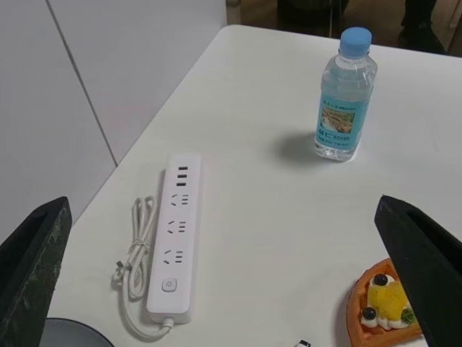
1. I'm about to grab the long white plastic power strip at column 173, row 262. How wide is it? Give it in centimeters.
5.0 cm.
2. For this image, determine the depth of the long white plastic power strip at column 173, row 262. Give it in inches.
19.1 in.
